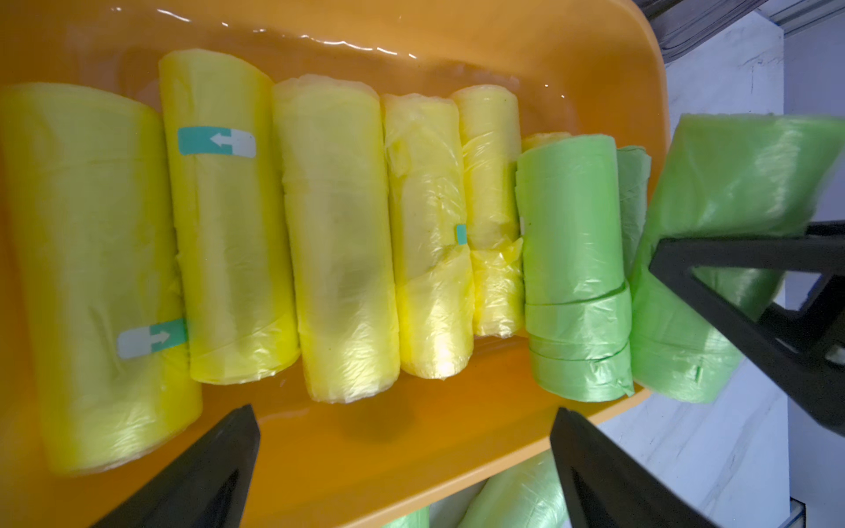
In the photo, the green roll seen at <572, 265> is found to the right of the gripper.
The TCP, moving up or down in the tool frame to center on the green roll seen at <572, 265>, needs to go 2.3 cm up.
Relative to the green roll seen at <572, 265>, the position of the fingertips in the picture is lower.
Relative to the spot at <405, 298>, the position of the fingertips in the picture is lower.
